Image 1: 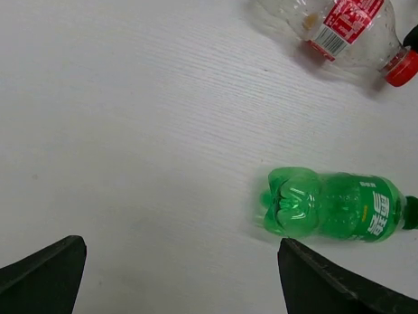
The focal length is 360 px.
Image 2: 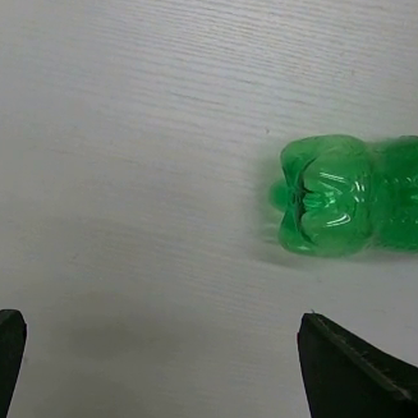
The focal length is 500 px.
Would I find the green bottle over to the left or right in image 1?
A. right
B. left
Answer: A
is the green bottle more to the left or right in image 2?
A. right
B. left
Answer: A
